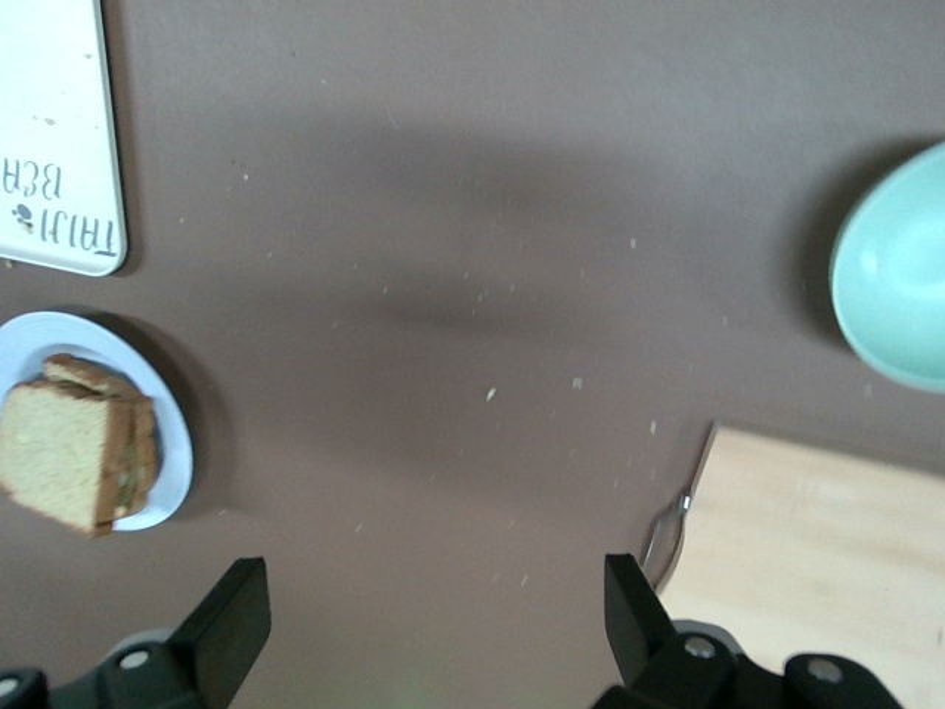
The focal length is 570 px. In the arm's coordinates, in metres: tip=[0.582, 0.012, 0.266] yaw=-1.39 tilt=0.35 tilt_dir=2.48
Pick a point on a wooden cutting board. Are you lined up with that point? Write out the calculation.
Wooden cutting board: at (812, 553)
Spot straight below the gripper: (555, 315)
Error right in the picture ~ 0.195 m
Error up in the picture ~ -0.164 m
Picture right, in the arm's axes = (cos(yaw), sin(yaw)) = (cos(-1.39), sin(-1.39)) = (0.180, -0.984)
Picture up, in the arm's axes = (-sin(yaw), cos(yaw)) = (0.984, 0.180)
Move = error right * picture right + error up * picture up = 0.195 * (0.180, -0.984) + (-0.164) * (0.984, 0.180) = (-0.126, -0.221) m
Goal = tip + move = (0.582, 0.012) + (-0.126, -0.221) = (0.456, -0.209) m
Distance to move = sqrt((-0.126)**2 + (-0.221)**2) = 0.254 m
Lined up (within 0.02 m)? 0.254 >= 0.02, so no
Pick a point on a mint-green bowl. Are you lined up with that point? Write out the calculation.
Mint-green bowl: at (888, 269)
Spot straight below the gripper: (555, 315)
Error right in the picture ~ 0.199 m
Error up in the picture ~ 0.044 m
Picture right, in the arm's axes = (cos(yaw), sin(yaw)) = (cos(-1.39), sin(-1.39)) = (0.180, -0.984)
Picture up, in the arm's axes = (-sin(yaw), cos(yaw)) = (0.984, 0.180)
Move = error right * picture right + error up * picture up = 0.199 * (0.180, -0.984) + 0.044 * (0.984, 0.180) = (0.079, -0.188) m
Goal = tip + move = (0.582, 0.012) + (0.079, -0.188) = (0.661, -0.176) m
Distance to move = sqrt(0.079**2 + (-0.188)**2) = 0.204 m
Lined up (within 0.02 m)? 0.204 >= 0.02, so no
